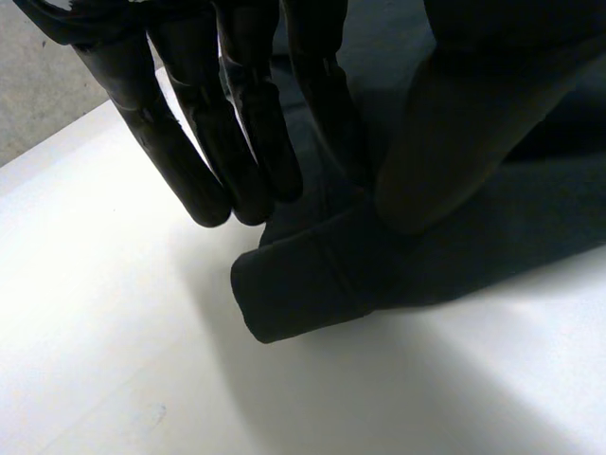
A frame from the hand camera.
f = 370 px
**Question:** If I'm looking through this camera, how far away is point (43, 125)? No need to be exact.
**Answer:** 556 mm.

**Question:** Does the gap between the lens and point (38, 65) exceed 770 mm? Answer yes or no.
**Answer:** No.

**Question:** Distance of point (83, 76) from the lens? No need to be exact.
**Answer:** 554 mm.

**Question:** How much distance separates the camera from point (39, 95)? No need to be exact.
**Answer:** 538 mm.

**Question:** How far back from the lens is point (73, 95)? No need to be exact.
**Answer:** 560 mm.

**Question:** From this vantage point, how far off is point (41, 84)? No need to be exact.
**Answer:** 533 mm.

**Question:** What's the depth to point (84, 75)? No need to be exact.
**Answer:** 554 mm.

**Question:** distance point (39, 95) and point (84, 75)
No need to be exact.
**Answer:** 69 mm.

